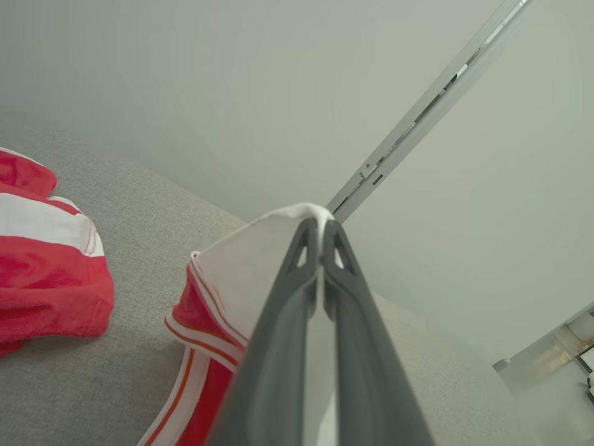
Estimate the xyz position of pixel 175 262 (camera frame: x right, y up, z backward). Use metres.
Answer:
(-0.127, -0.041, -0.325)

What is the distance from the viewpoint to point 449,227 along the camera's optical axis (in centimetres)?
88.2

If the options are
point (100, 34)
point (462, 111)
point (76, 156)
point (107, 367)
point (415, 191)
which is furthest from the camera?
point (415, 191)

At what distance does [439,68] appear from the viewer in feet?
2.178

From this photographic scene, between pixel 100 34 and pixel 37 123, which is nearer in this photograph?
pixel 37 123

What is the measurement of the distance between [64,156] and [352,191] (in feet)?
2.065

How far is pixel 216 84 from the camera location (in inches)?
26.27

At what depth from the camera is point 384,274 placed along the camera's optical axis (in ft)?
3.181

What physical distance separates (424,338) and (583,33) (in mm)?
772

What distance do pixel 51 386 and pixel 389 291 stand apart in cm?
94.5

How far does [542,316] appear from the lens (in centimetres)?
108.5

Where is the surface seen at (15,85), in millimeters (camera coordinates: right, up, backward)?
(-615, 300, -647)

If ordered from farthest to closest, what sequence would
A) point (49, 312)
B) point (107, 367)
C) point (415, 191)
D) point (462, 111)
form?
1. point (415, 191)
2. point (462, 111)
3. point (107, 367)
4. point (49, 312)

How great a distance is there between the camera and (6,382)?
181mm

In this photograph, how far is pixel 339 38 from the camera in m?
0.628

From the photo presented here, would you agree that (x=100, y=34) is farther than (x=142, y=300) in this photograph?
Yes

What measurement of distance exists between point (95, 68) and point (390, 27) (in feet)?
2.081

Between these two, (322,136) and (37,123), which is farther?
(322,136)

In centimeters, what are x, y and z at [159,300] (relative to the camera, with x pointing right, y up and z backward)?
(-12.5, -7.1, -28.1)

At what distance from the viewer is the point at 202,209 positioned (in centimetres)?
43.6

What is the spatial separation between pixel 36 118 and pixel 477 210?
0.982m

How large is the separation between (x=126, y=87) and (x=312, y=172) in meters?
0.464

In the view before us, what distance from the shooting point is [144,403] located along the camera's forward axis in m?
0.218
